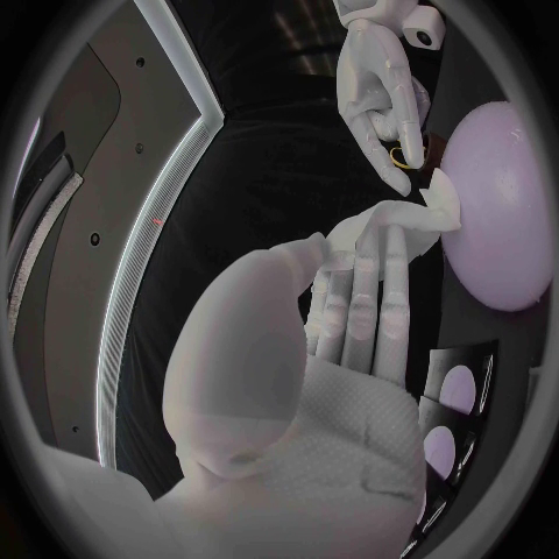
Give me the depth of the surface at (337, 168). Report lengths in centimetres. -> 75.5
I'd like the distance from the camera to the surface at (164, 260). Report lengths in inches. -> 38.2
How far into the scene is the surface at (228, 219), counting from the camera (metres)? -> 0.878
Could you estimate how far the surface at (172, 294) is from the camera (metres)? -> 0.856
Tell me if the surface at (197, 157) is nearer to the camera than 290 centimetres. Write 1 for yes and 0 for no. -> 1
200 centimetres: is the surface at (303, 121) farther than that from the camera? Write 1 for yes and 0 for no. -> 0
